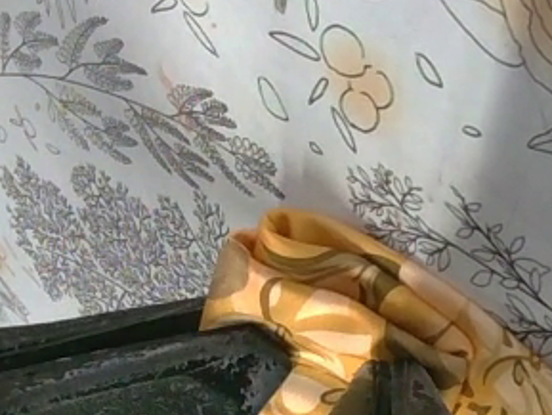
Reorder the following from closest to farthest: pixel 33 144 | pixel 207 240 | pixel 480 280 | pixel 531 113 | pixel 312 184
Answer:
pixel 531 113 < pixel 480 280 < pixel 312 184 < pixel 207 240 < pixel 33 144

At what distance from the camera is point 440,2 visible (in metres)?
0.117

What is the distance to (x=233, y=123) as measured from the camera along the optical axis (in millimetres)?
167

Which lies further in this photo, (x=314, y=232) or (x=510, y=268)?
(x=314, y=232)

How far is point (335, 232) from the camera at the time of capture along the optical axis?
15.2cm

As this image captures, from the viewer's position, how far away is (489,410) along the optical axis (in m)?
0.132

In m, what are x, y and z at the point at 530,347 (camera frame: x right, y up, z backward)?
(0.043, -0.023, -0.133)

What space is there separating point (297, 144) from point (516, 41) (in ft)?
0.179

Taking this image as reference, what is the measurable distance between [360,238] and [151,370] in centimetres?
4.4

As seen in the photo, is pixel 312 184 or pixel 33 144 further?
pixel 33 144

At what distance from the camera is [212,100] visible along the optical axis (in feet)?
0.553

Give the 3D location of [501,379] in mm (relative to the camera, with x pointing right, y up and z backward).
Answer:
(38, -29, -132)

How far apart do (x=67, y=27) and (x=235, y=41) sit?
59 millimetres

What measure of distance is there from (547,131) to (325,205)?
0.054 m

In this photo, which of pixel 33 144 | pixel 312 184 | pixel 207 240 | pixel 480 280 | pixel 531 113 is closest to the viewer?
pixel 531 113

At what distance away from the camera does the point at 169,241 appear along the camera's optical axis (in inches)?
8.25

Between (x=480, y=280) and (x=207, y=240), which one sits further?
(x=207, y=240)

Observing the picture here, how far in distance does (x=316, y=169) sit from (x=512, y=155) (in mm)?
45

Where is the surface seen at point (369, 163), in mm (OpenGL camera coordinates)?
(16, 7, -143)

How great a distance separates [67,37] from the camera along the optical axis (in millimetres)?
201

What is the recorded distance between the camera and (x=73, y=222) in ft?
0.814

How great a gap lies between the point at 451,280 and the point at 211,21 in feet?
0.213

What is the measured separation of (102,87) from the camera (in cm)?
19.9
